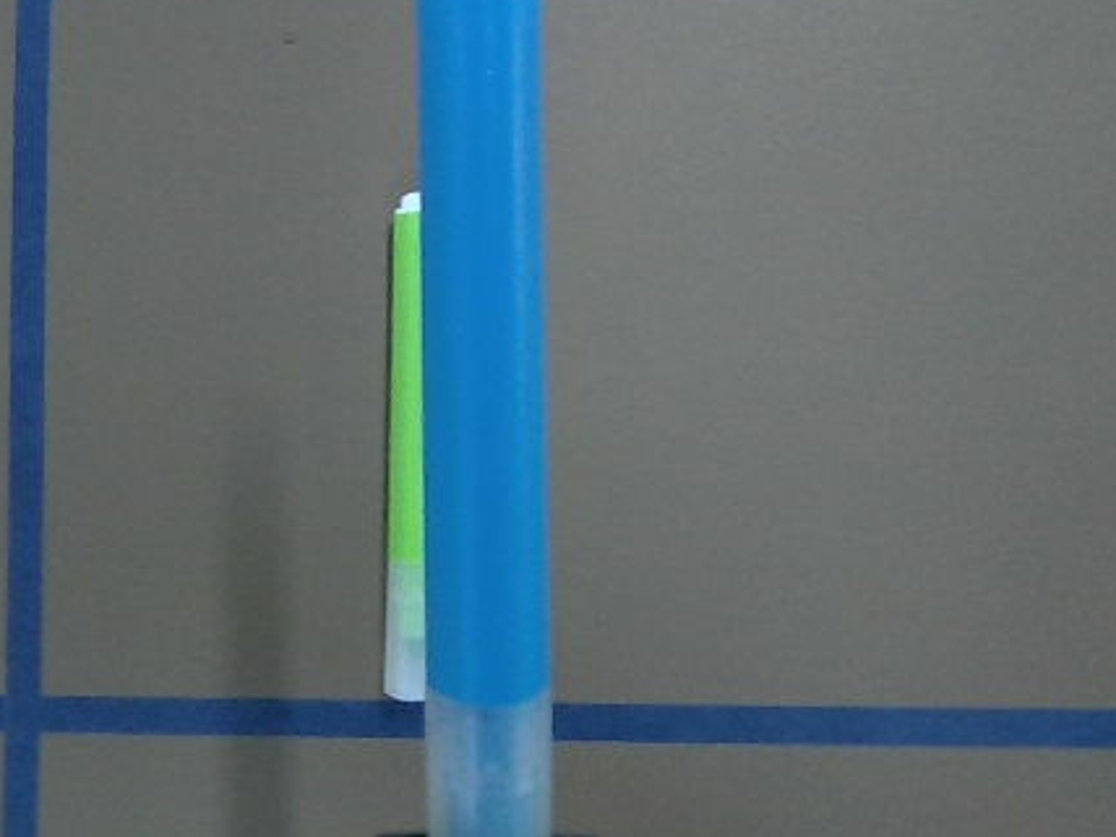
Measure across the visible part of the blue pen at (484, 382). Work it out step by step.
Physical size ~ 1.3 cm
Edges: (425, 384), (542, 382)
Apparent size = sqrt((542 - 425)**2 + (384 - 382)**2) = 117 px
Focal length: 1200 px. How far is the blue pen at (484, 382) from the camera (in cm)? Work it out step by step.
Depth = focal length * physical size / apparent size = 1200 * 1.3 / 117 = 13.3 cm
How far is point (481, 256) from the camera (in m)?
0.131
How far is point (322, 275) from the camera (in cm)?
33.6
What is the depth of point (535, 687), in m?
0.138
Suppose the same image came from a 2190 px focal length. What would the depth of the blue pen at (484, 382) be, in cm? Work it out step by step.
Depth = focal length * physical size / apparent size = 2190 * 1.3 / 117 = 24.3 cm
